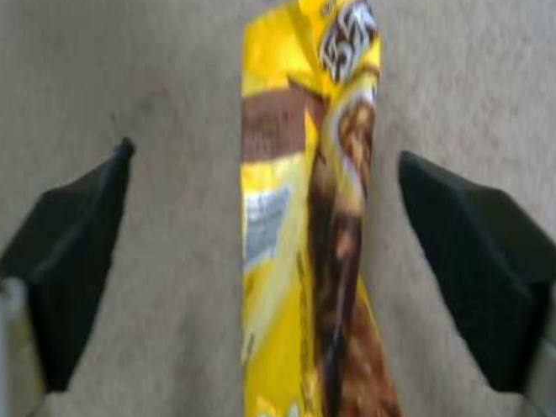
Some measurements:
Q: Tell me if point 148,99 is farther away than point 349,22.
A: yep
Q: Tell me whether point 187,129 is closer to the camera than point 176,9.
A: yep
Q: How far is point 539,94 from where the picture was taken? Answer in cm. Number only.
A: 22.3
Q: Give me the range from the camera to point 307,329. Answer in cm. Number only.
A: 12.4
Q: If I drew a straight line from point 349,22 to point 307,329, how long would it be? Answer in cm. Number only.
A: 9.3
Q: In the actual world, point 219,29 is how far from point 539,94? Answer in cm. Number only.
A: 17.0
Q: what is distance of point 219,29 to the camera
Answer in cm. Number only.
A: 23.4
